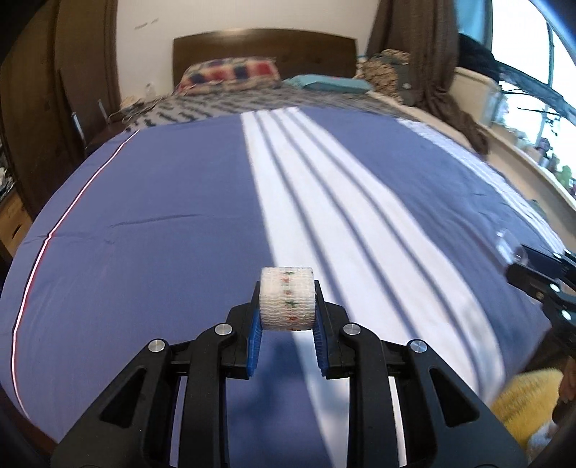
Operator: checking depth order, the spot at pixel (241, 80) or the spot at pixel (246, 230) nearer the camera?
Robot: the spot at pixel (246, 230)
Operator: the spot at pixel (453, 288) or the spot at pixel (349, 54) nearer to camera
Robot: the spot at pixel (453, 288)
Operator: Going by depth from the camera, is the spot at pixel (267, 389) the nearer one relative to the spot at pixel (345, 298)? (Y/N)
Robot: Y
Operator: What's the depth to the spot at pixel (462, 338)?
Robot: 14.4 centimetres
